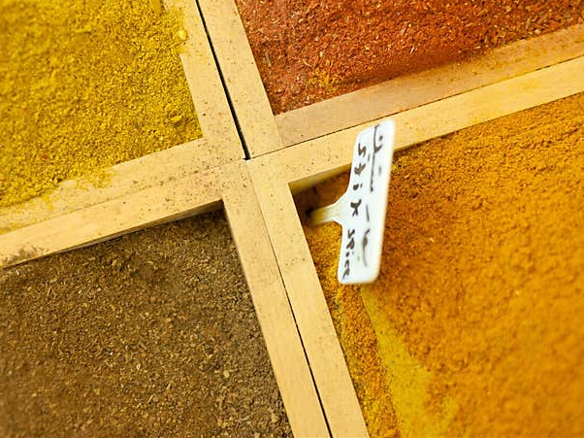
The breadth of the wooden divider strip at <272, 304> is about 1.5 cm.
The real width of the wooden slat at <307, 301> is roughly 1.5 cm.
The camera sees the wooden slat at <307, 301> at a depth of 41.3 cm.
